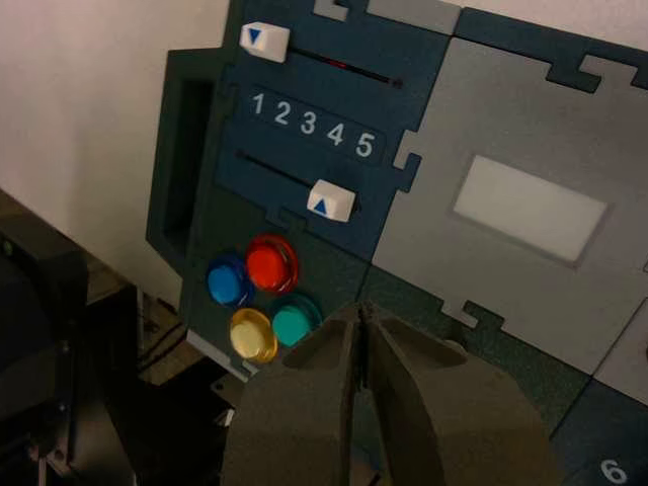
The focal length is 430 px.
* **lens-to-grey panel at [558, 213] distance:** 15.3 cm
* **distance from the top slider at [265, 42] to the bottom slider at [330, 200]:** 7.2 cm
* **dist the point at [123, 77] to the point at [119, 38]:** 3.1 cm
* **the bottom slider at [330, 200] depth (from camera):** 18.3 cm
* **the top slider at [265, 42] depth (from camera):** 18.1 cm
